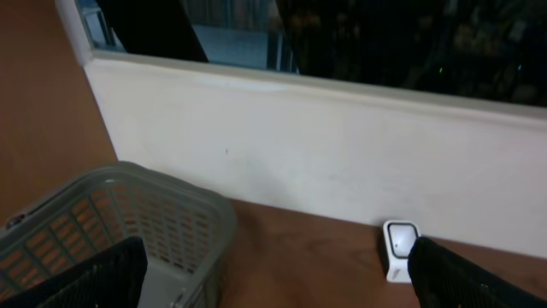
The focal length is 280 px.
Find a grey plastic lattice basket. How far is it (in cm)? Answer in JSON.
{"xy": [124, 201], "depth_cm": 52.4}
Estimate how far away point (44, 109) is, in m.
0.590
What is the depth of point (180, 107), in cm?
67.7
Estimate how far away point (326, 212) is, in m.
0.781
